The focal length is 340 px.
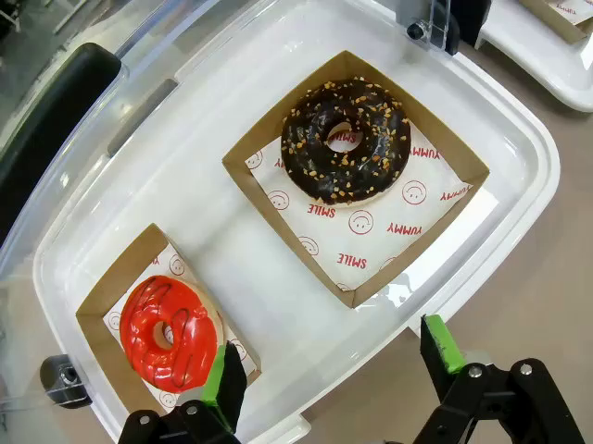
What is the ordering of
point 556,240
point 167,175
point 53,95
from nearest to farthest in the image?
point 53,95, point 556,240, point 167,175

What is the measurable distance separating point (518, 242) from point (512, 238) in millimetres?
30

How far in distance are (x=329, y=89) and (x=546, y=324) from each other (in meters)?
0.25

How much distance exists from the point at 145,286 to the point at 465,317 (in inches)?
9.74

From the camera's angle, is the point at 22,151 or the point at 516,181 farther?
the point at 516,181

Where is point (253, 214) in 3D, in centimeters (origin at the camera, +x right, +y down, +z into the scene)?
(-3.3, -1.0, 26.3)

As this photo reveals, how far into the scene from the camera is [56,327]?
0.27 m

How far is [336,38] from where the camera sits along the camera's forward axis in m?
0.27

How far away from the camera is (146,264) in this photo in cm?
26.8

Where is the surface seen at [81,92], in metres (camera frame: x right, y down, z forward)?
(-0.058, -0.036, 0.072)

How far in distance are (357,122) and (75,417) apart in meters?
0.42

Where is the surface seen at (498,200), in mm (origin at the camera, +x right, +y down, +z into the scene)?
(151, -20, 219)

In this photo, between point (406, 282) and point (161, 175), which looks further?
point (161, 175)

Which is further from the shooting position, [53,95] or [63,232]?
[63,232]

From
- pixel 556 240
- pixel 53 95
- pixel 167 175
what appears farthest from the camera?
pixel 167 175

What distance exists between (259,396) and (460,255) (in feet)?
0.60

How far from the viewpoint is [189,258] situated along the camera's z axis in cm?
27.0

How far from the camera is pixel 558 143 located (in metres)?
0.22

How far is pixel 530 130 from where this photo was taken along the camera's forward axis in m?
0.20

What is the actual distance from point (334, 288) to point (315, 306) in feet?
0.09

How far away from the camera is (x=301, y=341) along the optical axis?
0.24m

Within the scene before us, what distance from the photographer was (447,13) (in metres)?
0.18

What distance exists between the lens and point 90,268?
0.952 ft
